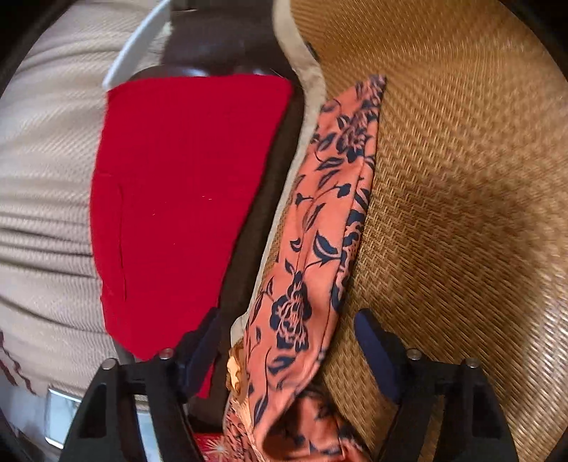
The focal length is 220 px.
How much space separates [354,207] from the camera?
14.5 centimetres

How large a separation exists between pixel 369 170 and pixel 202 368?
0.156m

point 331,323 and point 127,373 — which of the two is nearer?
point 127,373

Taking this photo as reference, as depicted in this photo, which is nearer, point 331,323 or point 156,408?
point 156,408

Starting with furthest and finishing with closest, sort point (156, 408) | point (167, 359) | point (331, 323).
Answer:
point (331, 323)
point (167, 359)
point (156, 408)

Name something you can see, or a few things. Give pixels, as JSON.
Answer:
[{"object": "mat", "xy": [462, 213]}]

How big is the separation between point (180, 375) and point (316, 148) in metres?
0.230

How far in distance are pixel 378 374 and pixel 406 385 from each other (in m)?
0.019

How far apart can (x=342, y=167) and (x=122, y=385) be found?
19.8 centimetres

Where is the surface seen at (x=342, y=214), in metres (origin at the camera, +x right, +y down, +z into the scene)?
(0.038, -0.024, 0.150)

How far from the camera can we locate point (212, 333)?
0.094 meters

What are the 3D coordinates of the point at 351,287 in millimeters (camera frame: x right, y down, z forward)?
(47, 28, 154)

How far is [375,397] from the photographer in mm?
112

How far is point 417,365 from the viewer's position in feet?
0.202

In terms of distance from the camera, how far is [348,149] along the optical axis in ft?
0.544

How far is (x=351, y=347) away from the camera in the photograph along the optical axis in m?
0.142

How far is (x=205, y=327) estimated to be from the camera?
0.091 meters

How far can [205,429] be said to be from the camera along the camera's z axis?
605 millimetres
